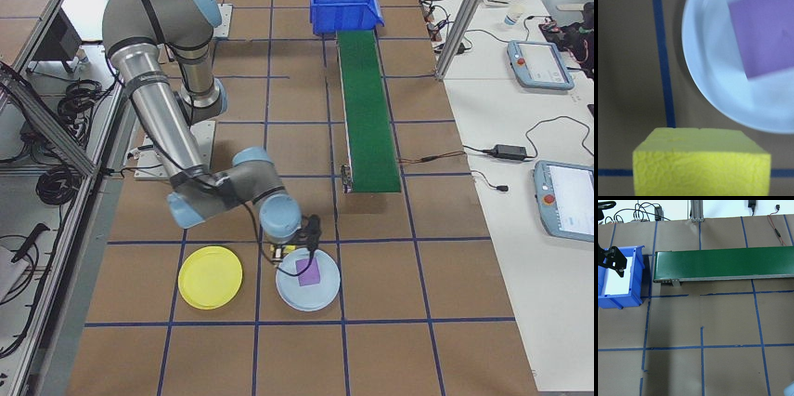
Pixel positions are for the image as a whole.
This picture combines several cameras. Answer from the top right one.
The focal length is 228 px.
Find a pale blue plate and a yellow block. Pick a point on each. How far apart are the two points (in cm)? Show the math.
Pale blue plate: at (717, 106), depth ≈ 22.4 cm
Yellow block: at (701, 177), depth ≈ 10.4 cm
Offset across the image ≈ 4.2 cm
Depth offset = 22.4 - 10.4 = 12.0 cm
Straight-line distance = √(offset across the image² + depth offset²) = √(4.2² + 12.0²) = 12.7 cm
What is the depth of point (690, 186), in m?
0.10
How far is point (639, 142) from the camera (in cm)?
26.7
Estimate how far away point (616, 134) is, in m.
0.27
